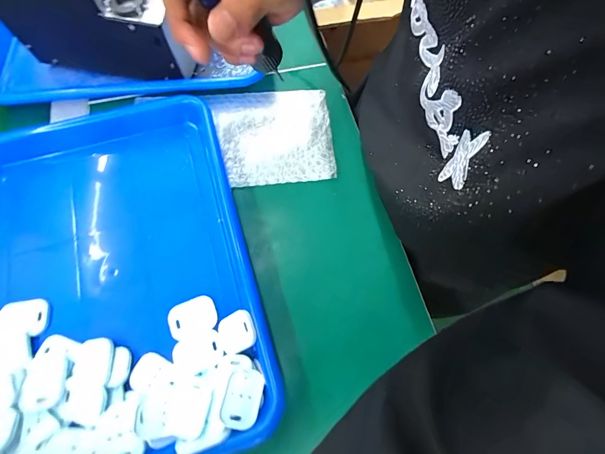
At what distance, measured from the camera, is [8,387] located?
234 mm

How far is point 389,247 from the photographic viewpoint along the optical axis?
0.30m

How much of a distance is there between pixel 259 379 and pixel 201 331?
0.07 m

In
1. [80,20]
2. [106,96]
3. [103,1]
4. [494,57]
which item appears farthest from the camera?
[80,20]

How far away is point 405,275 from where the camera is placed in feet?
0.95

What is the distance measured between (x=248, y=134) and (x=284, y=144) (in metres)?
0.04

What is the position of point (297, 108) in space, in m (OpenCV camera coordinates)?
(-0.006, -0.138, 0.355)

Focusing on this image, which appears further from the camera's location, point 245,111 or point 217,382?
point 245,111

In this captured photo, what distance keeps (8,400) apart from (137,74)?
49.8cm

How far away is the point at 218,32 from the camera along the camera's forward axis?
196 mm

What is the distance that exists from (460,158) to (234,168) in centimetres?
22.2

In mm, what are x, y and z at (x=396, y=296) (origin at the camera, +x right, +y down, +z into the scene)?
(87, 63, 281)

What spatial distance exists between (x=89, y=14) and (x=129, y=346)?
17.97 inches

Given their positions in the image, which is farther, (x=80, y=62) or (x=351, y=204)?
(x=80, y=62)

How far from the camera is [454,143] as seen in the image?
0.607 feet

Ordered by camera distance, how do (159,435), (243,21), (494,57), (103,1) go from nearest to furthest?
(494,57) → (243,21) → (159,435) → (103,1)

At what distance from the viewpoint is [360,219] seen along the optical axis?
12.46 inches

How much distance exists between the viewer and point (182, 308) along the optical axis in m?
0.27

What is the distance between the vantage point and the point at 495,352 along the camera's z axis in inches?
3.06

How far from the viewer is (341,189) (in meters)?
0.33

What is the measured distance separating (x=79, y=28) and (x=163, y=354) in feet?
1.47

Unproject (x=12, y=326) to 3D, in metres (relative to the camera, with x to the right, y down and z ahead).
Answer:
(-0.241, 0.082, 0.254)
